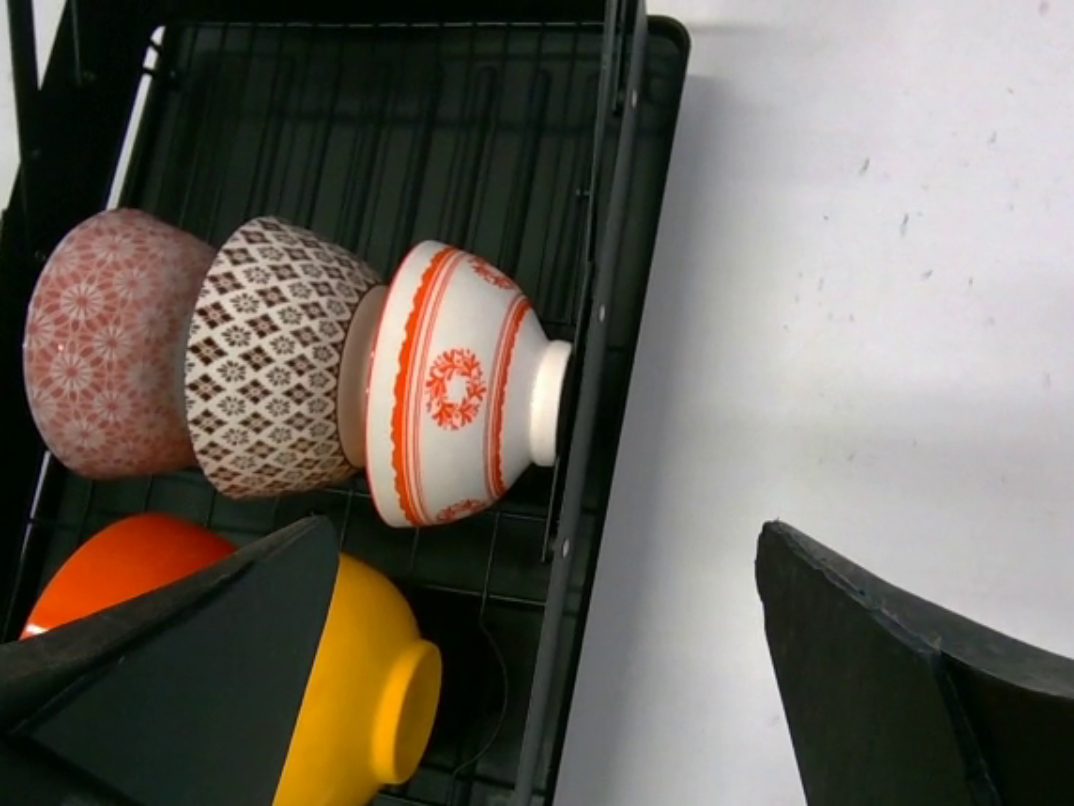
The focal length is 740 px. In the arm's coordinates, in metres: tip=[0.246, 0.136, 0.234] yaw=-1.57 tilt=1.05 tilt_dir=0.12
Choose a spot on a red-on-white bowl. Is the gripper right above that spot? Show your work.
Red-on-white bowl: at (466, 371)
Spot straight below the gripper: (651, 558)
Error right in the image ≈ -0.047 m
Error up in the image ≈ 0.060 m
Image right, in the arm's axes = (cos(yaw), sin(yaw)) = (cos(-1.57), sin(-1.57)) = (0.001, -1.000)
Image up, in the arm's axes = (-sin(yaw), cos(yaw)) = (1.000, 0.001)
Move = error right × image right + error up × image up = -0.047 × (0.001, -1.000) + 0.060 × (1.000, 0.001) = (0.060, 0.047) m
Goal = tip + move = (0.246, 0.136) + (0.060, 0.047) = (0.306, 0.183) m
Distance to move = √(0.060² + 0.047²) = 0.076 m
Lined up (within 0.02 m)? 0.076 ≥ 0.02, so no
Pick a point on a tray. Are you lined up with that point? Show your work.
Tray: at (500, 130)
Spot straight below the gripper: (651, 558)
Error right in the image ≈ -0.071 m
Error up in the image ≈ 0.219 m
Image right, in the arm's axes = (cos(yaw), sin(yaw)) = (cos(-1.57), sin(-1.57)) = (0.001, -1.000)
Image up, in the arm's axes = (-sin(yaw), cos(yaw)) = (1.000, 0.001)
Move = error right × image right + error up × image up = -0.071 × (0.001, -1.000) + 0.219 × (1.000, 0.001) = (0.219, 0.071) m
Goal = tip + move = (0.246, 0.136) + (0.219, 0.071) = (0.465, 0.207) m
Distance to move = √(0.219² + 0.071²) = 0.230 m
Lined up (within 0.02 m)? 0.230 ≥ 0.02, so no
